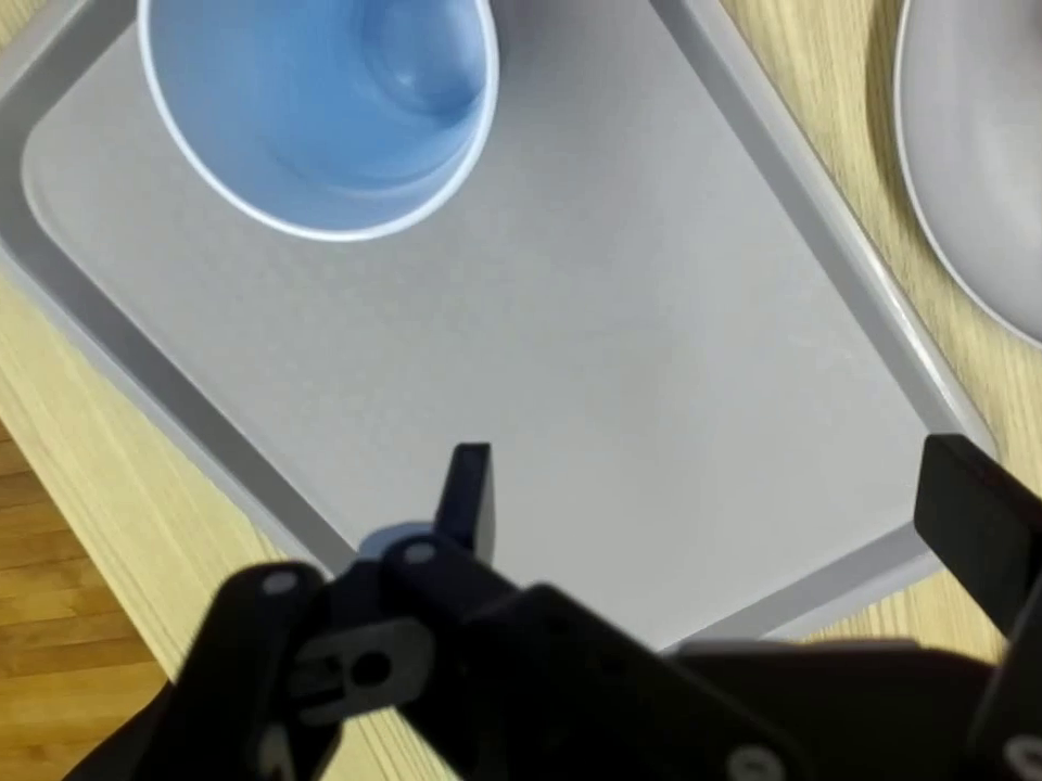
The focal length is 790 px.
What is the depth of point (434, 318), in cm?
35.3
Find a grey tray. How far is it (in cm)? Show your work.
Position in the image: (615, 357)
Edge pixels: (61, 323), (919, 323)
Span in pixels = 919 - 61 = 858 px
Real span ≈ 36.9 cm
Depth = focal length * real span / span in pixels = 790 * 36.9 / 858 = 34.0 cm
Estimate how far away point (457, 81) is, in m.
0.311
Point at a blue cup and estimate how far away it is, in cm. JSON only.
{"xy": [322, 120], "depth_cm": 26.7}
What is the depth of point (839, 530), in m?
0.380
